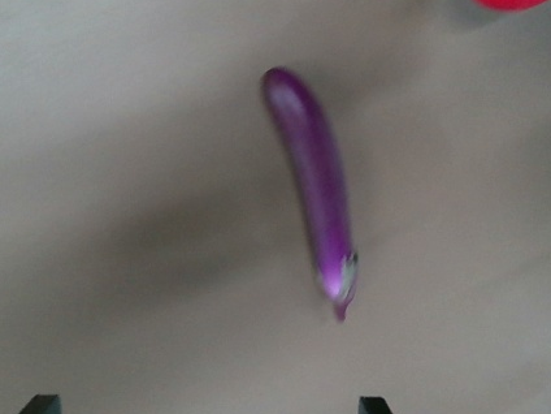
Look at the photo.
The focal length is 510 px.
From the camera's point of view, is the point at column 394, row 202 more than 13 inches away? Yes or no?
yes

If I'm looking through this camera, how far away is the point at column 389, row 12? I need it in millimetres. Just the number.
450

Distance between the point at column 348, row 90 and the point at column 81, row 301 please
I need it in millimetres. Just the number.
303

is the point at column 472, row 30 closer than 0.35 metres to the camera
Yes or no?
no

